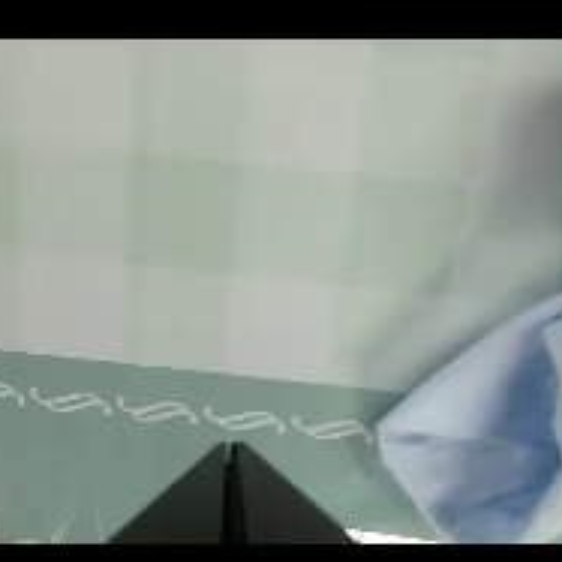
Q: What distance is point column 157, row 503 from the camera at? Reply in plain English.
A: It's about 0.144 m away.
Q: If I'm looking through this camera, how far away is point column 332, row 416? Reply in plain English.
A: Roughly 0.284 m.
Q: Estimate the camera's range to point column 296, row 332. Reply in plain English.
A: Its depth is about 0.272 m.
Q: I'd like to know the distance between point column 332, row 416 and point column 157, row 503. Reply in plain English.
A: Estimated: 0.148 m.
